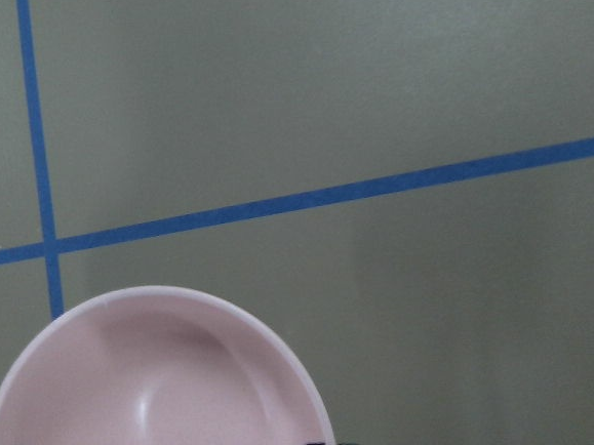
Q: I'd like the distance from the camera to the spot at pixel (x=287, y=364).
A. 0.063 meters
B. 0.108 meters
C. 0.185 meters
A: C
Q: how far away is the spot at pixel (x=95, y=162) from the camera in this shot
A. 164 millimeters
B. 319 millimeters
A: B
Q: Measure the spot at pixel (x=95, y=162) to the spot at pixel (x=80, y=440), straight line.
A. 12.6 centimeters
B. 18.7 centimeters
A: B
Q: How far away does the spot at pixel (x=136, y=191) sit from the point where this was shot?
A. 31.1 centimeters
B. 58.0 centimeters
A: A
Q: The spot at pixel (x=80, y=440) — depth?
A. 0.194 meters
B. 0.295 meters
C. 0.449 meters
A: A
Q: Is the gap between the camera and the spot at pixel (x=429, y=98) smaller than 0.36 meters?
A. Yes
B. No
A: A
